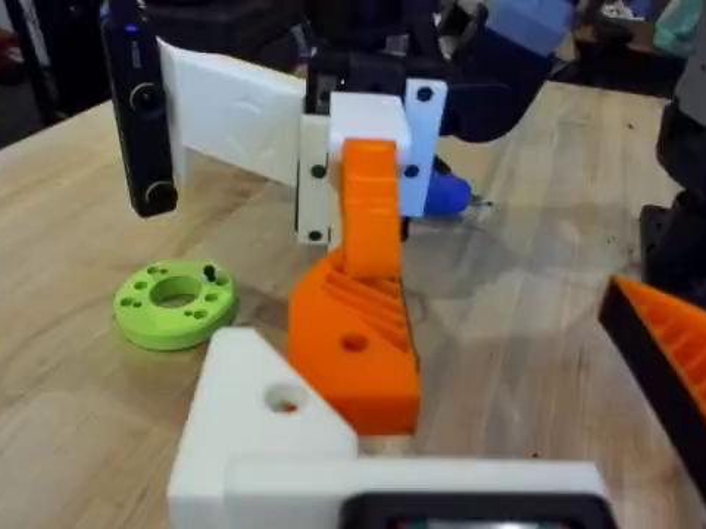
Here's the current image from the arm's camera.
Calculate the distance from the lime-green disc seen at <175, 300> to the white empty holder seen at <256, 423>. (Unit: inches)
12.7 inches.
how far away is the blue screwdriver seen at <443, 191> from the camera in this shot
(Unit: inches)
20.2 inches.
Does the lime-green disc seen at <175, 300> appear deeper in the image than the white empty holder seen at <256, 423>? True or false?
True.
